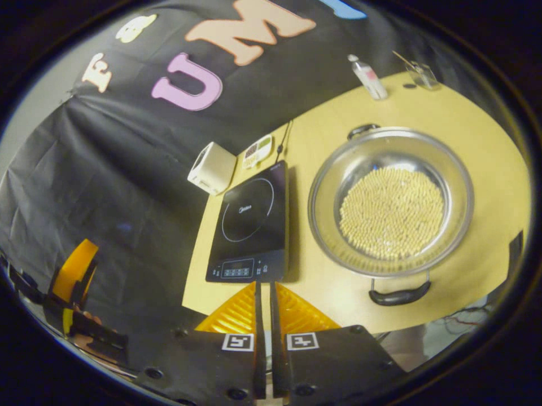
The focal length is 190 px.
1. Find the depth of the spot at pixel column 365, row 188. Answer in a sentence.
The spot at pixel column 365, row 188 sits 12.8 inches from the camera.
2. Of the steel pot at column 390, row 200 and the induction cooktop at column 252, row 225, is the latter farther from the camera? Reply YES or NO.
YES.
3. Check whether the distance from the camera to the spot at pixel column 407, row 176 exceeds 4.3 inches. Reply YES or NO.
YES.
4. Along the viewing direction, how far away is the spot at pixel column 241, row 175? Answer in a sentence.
The image puts the spot at pixel column 241, row 175 at a depth of 28.6 inches.
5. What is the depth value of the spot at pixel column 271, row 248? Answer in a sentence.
The spot at pixel column 271, row 248 sits 13.5 inches from the camera.
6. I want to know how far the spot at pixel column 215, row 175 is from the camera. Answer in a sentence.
The camera is separated from the spot at pixel column 215, row 175 by 28.0 inches.
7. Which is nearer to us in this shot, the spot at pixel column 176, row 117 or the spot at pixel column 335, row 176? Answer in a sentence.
When the spot at pixel column 176, row 117 and the spot at pixel column 335, row 176 are compared by distance to the camera, the closer is the spot at pixel column 335, row 176.
